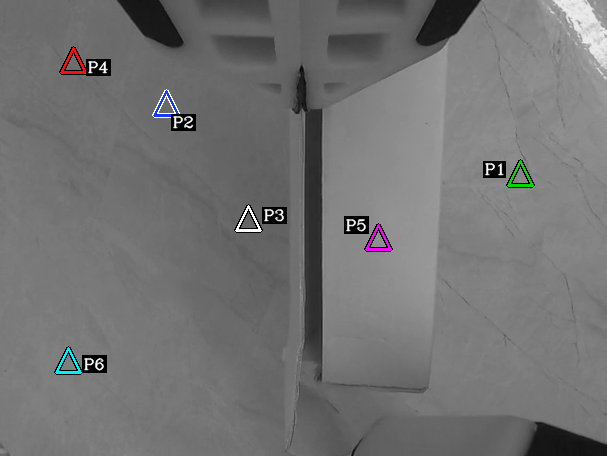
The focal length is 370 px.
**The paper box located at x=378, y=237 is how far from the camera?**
12.1 centimetres.

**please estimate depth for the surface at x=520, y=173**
21.2 centimetres.

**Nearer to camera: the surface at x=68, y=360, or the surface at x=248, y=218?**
The surface at x=248, y=218.

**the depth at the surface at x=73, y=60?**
26.2 centimetres.

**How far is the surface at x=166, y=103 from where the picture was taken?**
25.3 centimetres.

